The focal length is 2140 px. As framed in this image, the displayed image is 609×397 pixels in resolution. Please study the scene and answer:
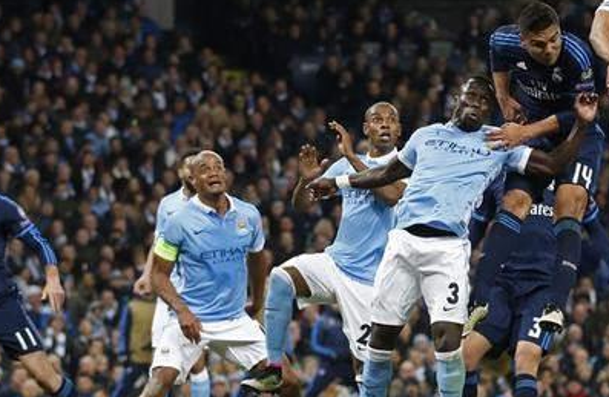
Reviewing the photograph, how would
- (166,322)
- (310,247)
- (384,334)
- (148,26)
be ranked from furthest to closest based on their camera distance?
(148,26) → (310,247) → (166,322) → (384,334)

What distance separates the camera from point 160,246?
15250mm

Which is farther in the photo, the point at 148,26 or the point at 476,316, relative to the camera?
the point at 148,26

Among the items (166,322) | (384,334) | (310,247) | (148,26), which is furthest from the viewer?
(148,26)

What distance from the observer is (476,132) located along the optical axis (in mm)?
13721

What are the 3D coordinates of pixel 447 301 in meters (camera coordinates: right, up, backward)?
(0.90, -0.65, -13.51)

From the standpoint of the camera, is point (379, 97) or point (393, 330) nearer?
point (393, 330)

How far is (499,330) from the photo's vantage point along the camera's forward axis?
15542 mm

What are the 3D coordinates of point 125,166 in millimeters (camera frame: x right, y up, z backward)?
(-2532, 455, -30256)

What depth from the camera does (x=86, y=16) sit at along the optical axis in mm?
34598

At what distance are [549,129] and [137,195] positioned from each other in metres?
16.2

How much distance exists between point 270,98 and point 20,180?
5.91 meters

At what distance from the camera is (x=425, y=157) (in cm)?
1362

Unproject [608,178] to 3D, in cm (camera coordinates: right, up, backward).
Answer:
(471, 31, -3306)

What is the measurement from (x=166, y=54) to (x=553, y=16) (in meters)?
21.5

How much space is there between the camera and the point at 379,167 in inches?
552

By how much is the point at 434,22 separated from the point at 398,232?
26.5 metres

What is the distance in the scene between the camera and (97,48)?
33.3 m

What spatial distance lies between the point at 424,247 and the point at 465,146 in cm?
70

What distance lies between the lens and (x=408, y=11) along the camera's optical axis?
129 feet

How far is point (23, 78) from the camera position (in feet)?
104

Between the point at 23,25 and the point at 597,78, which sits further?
the point at 23,25

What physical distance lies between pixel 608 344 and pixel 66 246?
7.53 m
